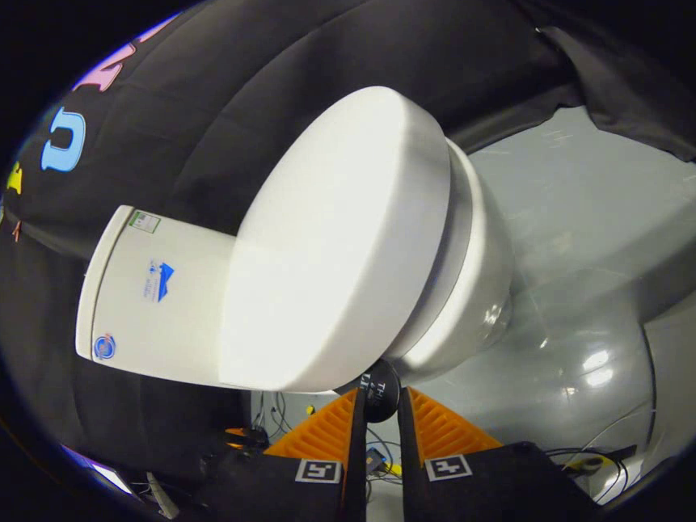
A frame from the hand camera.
the toilet tank at (158, 295) depth from viewpoint - 39 centimetres
pixel (234, 190) camera range - 70 centimetres
pixel (571, 164) observed depth - 34 centimetres
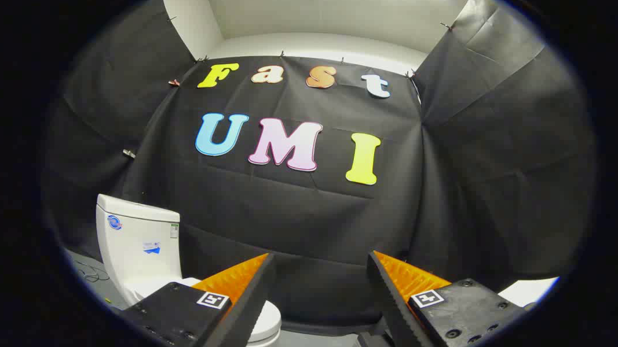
pixel (240, 78) depth from viewpoint - 122 centimetres
the creased black cloth wall at (318, 220) camera range - 85 centimetres
pixel (336, 214) observed depth - 86 centimetres
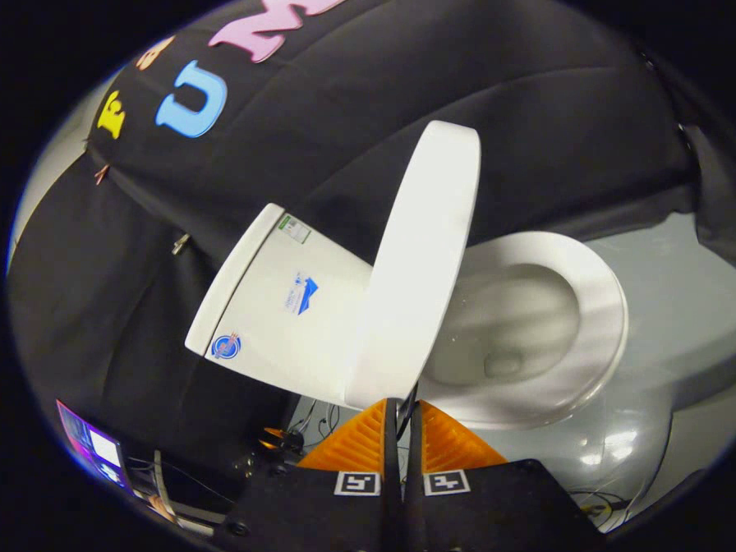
the tank at (281, 310) depth from viewpoint - 47 centimetres
pixel (619, 223) camera range - 46 centimetres
pixel (576, 457) observed depth - 28 centimetres
